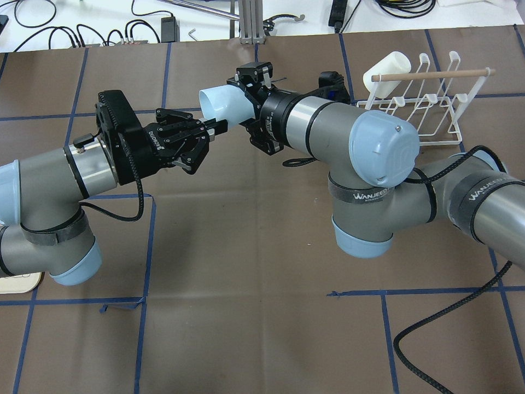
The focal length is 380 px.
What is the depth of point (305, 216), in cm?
85.5
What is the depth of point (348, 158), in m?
0.419
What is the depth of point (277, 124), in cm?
50.9
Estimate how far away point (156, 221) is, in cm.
86.6
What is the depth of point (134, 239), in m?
0.853
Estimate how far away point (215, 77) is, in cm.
102.4
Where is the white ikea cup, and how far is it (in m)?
(394, 62), 0.817 m
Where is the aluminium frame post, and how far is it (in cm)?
(251, 11), 97.1 cm
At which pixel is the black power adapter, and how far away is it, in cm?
(170, 29), 120.2 cm
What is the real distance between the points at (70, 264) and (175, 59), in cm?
71.0
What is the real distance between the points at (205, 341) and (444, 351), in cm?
45.7
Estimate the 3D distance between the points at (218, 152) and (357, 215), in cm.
53.5
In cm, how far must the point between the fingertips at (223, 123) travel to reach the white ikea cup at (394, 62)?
44.3
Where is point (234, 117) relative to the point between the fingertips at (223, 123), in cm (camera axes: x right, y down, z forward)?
1.6, -1.1, 0.5
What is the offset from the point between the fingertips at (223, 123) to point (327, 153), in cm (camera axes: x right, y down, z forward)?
13.2, 6.5, -15.9
